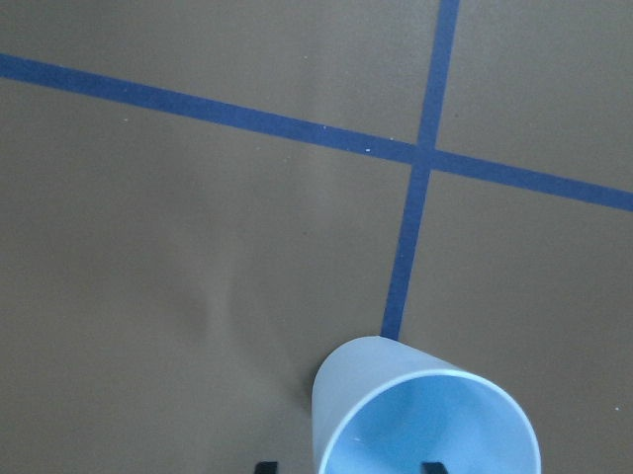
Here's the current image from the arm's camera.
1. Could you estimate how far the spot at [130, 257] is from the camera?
8.3 in.
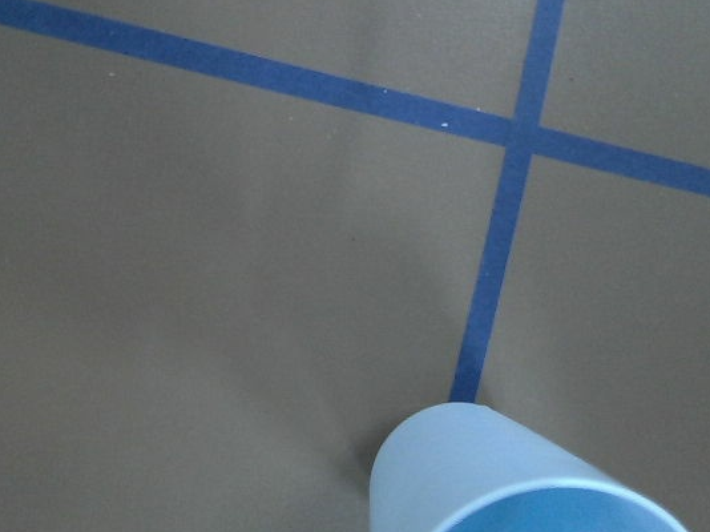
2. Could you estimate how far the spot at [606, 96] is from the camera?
8.9 in.
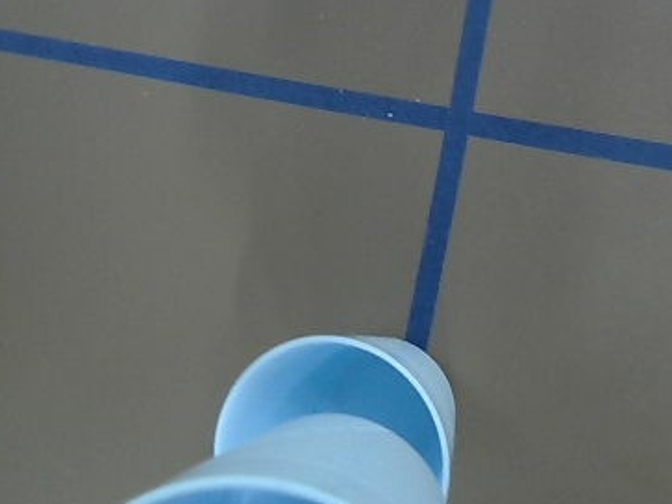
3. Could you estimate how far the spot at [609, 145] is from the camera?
13.1 in.
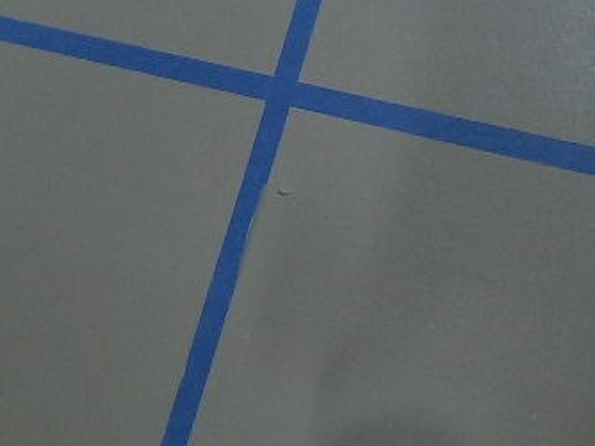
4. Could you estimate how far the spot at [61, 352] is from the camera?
12.8 in.
